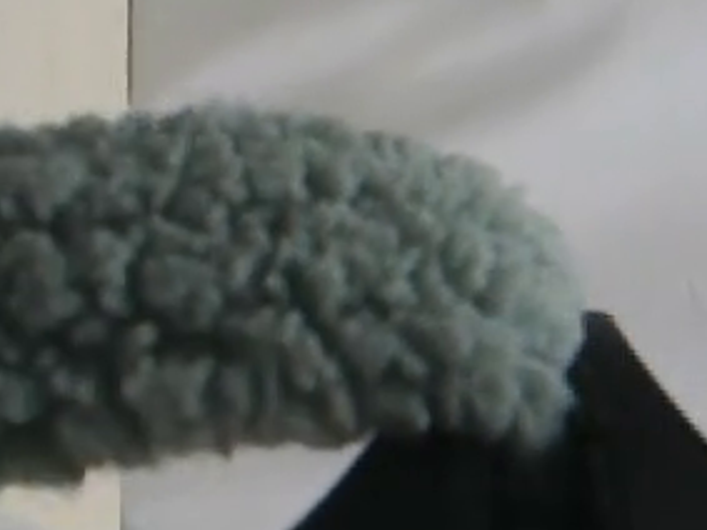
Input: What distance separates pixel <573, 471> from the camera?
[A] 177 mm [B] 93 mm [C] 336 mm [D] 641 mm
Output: [B]
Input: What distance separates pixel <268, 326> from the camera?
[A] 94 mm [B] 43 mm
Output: [A]
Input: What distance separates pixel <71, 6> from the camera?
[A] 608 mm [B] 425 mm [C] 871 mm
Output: [A]
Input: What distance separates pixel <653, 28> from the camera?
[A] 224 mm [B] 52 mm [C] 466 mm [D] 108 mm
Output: [C]
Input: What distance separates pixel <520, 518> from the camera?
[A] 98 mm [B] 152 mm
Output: [A]
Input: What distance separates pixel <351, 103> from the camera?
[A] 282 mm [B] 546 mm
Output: [B]
